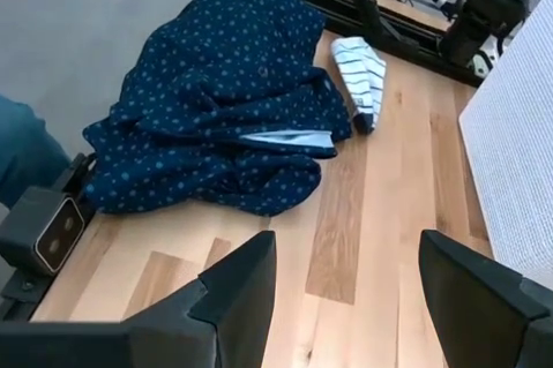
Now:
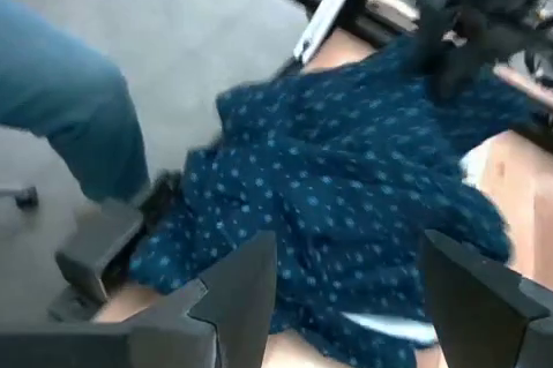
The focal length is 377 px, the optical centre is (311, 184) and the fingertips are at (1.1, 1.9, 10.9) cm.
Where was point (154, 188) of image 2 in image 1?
[73, 167]
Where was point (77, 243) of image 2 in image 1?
[10, 226]
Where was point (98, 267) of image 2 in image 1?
[35, 242]
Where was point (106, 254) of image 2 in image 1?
[40, 232]
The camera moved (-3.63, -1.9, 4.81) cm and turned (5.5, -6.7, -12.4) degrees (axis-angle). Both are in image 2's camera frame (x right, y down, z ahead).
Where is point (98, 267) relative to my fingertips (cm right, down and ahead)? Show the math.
Match in image 1: (35, 242)
Lens distortion: small
Without the rotation = (35, 242) rotated by (-5.5, 6.7, 12.4) degrees = (86, 221)
Shift in y = 221 − 267 = -46 px
Pixels from centre = 221 − 184 = 37 px
Depth = (focal length × move down − pixels from centre × move ahead) / shift = (377 × (-1.9) − 37 × 4.81) / (-46) = (-716.3 − 177.97) / (-46) = -894.27 / (-46) = 19.4 cm
Right of the camera = (x − centre x) × depth / focal length = (98 − 311) × 19.4 / 377 = -11.0 cm
Down from the camera = (y − centre y) × depth / focal length = (267 − 184) × 19.4 / 377 = 4.3 cm
Offset = (right, down, depth) − fingertips = (-11.0, 4.3, 19.4) − (1.1, 1.9, 10.9) = (-12.1, 2.4, 8.5) cm
If I closed now, would that point be between the fingertips? no
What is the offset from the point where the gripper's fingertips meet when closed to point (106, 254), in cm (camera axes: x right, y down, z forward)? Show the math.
Match in image 1: (40, 232)
Lens distortion: small
Without the rotation = (40, 232) rotated by (-5.5, 6.7, 12.4) degrees = (92, 213)
Shift in y = 213 − 254 = -41 px
Pixels from centre = 213 − 184 = 29 px
Depth = (focal length × move down − pixels from centre × move ahead) / shift = (377 × (-1.9) − 29 × 4.81) / (-41) = (-716.3 − 139.49) / (-41) = -855.79 / (-41) = 20.9 cm
Right of the camera = (x − centre x) × depth / focal length = (106 − 311) × 20.9 / 377 = -11.4 cm
Down from the camera = (y − centre y) × depth / focal length = (254 − 184) × 20.9 / 377 = 3.9 cm
Offset = (right, down, depth) − fingertips = (-11.4, 3.9, 20.9) − (1.1, 1.9, 10.9) = (-12.5, 2.0, 10.0) cm
If I closed now, would that point be between the fingertips? no
